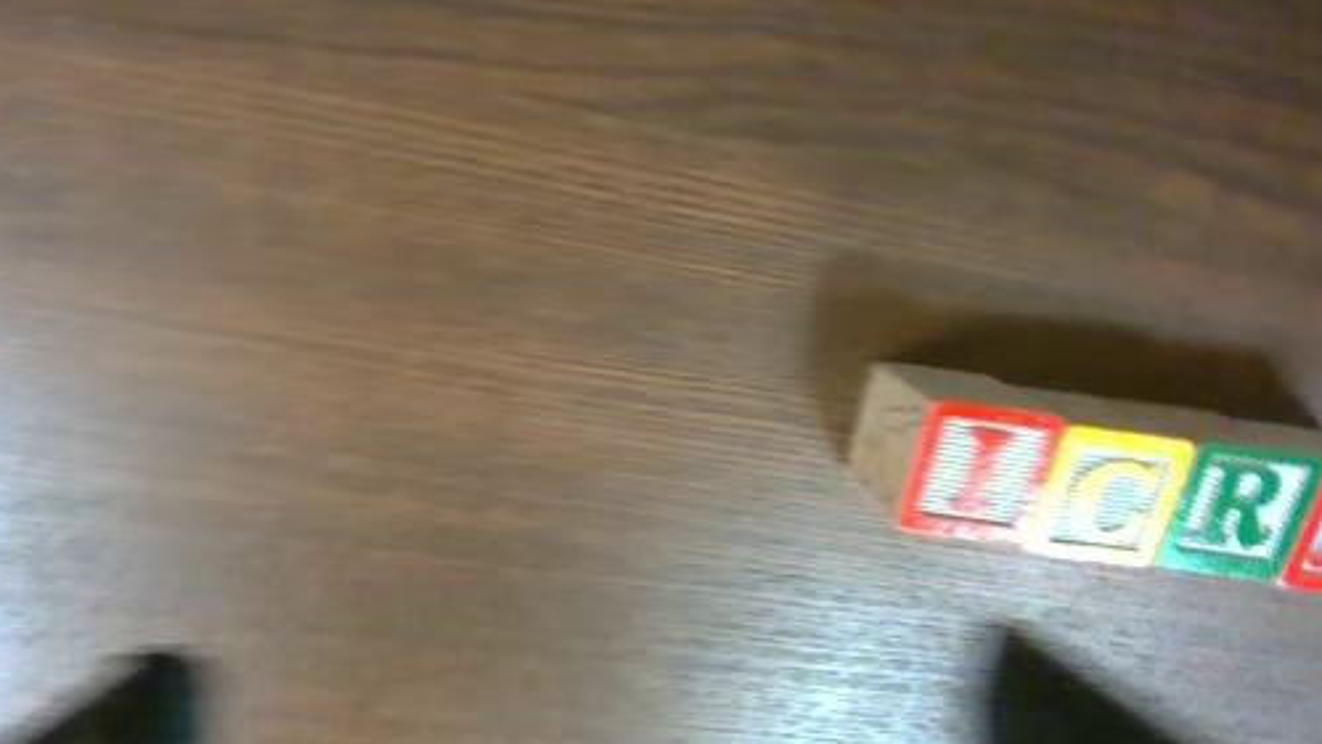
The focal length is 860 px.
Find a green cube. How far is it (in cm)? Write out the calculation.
Position in the image: (1254, 485)
Edges: (1220, 573), (1266, 451)
Span in pixels = sqrt((1266 - 1220)^2 + (573 - 451)^2) = 130 px
Actual span ≈ 2.9 cm
Distance = focal length * actual span / span in pixels = 860 * 2.9 / 130 = 19.2 cm
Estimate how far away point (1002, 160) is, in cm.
19.1
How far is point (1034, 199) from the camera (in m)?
0.19
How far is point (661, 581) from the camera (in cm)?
21.7
